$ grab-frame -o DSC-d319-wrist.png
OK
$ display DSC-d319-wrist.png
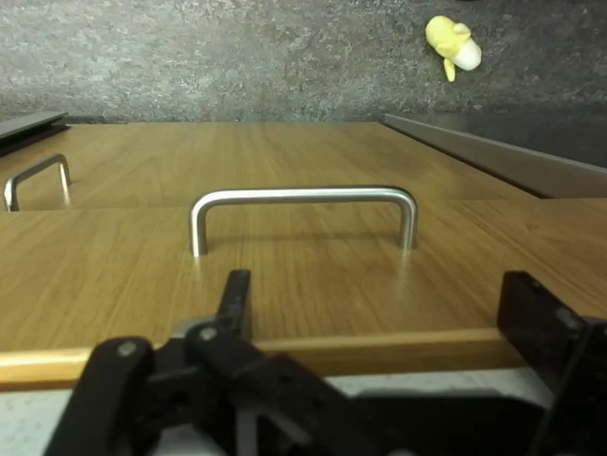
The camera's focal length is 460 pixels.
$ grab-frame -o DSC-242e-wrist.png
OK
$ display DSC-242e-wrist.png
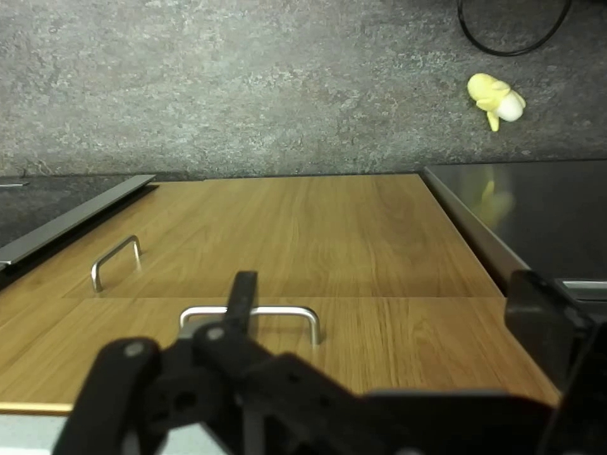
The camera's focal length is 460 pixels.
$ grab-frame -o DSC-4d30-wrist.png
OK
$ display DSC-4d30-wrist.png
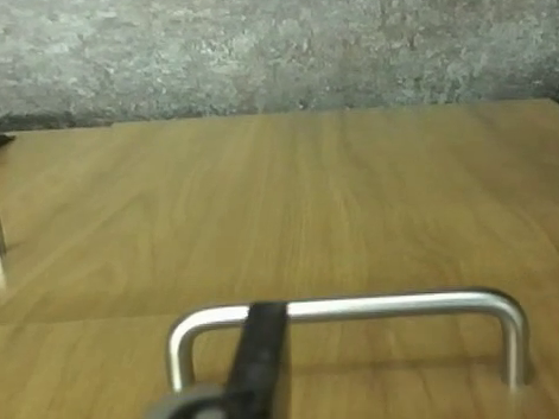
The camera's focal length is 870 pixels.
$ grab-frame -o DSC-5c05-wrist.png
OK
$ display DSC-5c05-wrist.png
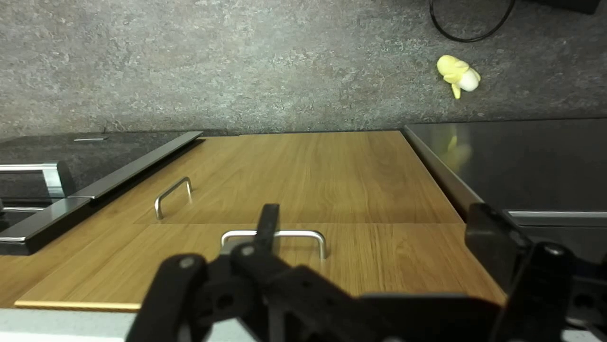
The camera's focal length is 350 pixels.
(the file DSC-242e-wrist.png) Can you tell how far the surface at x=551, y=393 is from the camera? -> 11.2 in
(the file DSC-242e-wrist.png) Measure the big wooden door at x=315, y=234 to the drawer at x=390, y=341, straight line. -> 11.5 in
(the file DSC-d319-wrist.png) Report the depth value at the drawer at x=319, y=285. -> 7.4 in
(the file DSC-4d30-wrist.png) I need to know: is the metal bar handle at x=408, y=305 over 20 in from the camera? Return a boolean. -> false
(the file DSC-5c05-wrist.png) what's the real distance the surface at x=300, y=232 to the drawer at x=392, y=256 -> 3.7 in
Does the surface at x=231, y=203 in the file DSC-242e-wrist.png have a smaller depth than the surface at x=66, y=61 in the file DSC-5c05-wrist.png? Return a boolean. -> true
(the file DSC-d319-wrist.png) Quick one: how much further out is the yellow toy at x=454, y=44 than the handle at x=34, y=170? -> 20.9 in
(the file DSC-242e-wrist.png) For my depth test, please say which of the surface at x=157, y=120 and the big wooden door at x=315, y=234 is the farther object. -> the surface at x=157, y=120
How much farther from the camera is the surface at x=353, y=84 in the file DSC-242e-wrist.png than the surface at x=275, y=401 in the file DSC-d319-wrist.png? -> 35.3 in
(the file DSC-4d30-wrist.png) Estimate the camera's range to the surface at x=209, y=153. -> 27.9 in
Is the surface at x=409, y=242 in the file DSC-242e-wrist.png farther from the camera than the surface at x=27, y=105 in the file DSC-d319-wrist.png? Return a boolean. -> false
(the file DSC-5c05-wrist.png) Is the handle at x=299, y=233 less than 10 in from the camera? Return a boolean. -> false
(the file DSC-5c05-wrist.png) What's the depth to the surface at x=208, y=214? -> 19.7 in
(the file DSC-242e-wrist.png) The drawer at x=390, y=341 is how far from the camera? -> 13.5 in
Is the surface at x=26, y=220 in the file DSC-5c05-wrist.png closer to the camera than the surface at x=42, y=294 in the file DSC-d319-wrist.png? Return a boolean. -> false
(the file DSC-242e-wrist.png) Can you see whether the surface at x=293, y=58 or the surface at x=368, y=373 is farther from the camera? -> the surface at x=293, y=58
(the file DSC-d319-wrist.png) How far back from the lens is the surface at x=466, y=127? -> 24.2 in
